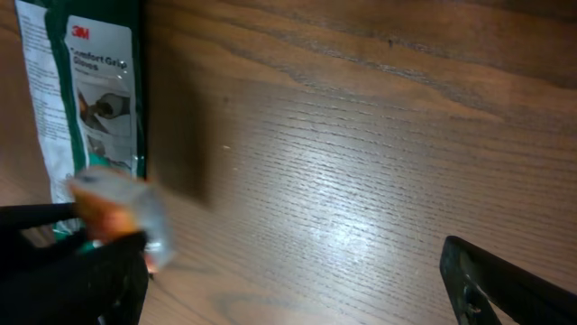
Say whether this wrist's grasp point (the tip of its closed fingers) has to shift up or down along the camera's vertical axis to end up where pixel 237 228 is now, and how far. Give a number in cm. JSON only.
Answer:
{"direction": "down", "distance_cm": 2.1}

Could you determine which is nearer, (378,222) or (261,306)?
(378,222)

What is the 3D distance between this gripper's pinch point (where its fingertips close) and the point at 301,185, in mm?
113

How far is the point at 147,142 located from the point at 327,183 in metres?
0.158

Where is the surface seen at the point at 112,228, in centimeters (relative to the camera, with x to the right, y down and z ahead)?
(-10.7, 4.2, 17.9)

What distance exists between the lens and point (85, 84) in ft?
0.763

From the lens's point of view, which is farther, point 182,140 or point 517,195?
point 182,140

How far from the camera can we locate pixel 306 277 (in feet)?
0.766

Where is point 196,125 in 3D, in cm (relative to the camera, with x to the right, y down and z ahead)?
(-6.7, -2.7, 22.2)

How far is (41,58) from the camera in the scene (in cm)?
24.6

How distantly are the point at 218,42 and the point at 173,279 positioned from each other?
0.241 meters

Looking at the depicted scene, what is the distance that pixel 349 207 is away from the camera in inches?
7.77

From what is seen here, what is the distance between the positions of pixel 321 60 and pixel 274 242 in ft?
0.463

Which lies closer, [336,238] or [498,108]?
[498,108]

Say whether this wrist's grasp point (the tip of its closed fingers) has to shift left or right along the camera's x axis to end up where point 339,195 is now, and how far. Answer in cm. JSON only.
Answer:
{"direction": "right", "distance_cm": 3.6}

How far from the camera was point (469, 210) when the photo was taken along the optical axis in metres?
0.169

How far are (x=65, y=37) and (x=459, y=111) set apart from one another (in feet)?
0.919

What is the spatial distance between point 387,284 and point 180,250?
0.189 m

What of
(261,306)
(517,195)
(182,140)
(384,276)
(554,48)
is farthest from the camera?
(261,306)

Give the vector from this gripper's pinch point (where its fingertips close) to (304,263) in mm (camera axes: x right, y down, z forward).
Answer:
(15, 45, 134)

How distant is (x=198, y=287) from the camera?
0.958ft

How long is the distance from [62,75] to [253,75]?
173mm

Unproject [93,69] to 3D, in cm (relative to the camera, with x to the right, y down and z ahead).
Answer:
(-14.9, -7.1, 22.5)

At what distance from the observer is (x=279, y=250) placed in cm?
23.5

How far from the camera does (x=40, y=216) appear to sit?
18.6 cm

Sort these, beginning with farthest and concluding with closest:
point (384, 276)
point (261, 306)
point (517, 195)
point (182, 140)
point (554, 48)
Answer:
1. point (261, 306)
2. point (182, 140)
3. point (384, 276)
4. point (517, 195)
5. point (554, 48)

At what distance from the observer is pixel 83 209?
0.182 m
